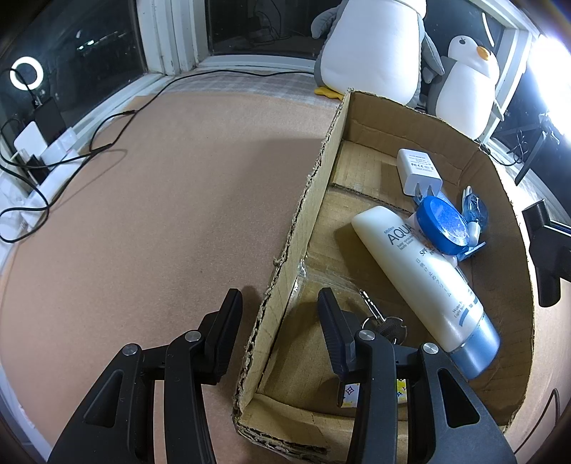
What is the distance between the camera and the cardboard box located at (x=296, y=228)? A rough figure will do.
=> 92 millimetres
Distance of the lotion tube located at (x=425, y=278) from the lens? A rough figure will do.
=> 109 millimetres
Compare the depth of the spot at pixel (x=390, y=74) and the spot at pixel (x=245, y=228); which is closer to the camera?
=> the spot at pixel (x=245, y=228)
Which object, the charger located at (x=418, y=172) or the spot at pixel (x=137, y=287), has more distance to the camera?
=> the charger located at (x=418, y=172)
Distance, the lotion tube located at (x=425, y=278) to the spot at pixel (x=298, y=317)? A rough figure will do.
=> 80 millimetres
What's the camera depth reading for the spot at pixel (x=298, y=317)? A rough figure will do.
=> 122 millimetres
